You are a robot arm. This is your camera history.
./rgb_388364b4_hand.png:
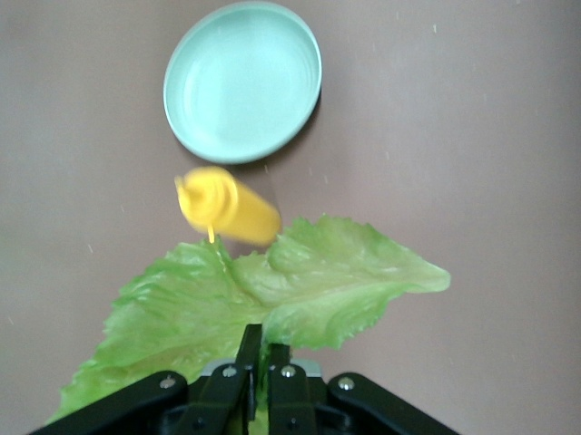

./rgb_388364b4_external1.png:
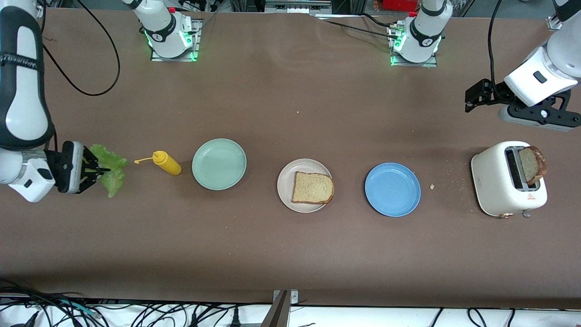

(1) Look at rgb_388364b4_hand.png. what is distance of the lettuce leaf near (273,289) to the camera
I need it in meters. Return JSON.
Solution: {"result_m": 0.172}
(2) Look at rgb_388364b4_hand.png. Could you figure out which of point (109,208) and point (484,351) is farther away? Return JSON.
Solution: {"result": "point (109,208)"}
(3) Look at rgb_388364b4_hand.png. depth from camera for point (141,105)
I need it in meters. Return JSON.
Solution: {"result_m": 0.468}
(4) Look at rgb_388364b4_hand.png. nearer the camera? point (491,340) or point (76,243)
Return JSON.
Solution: {"result": "point (491,340)"}
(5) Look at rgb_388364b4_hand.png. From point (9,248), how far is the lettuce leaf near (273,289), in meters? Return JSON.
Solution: {"result_m": 0.497}
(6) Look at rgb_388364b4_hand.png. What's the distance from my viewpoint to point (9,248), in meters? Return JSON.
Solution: {"result_m": 0.486}
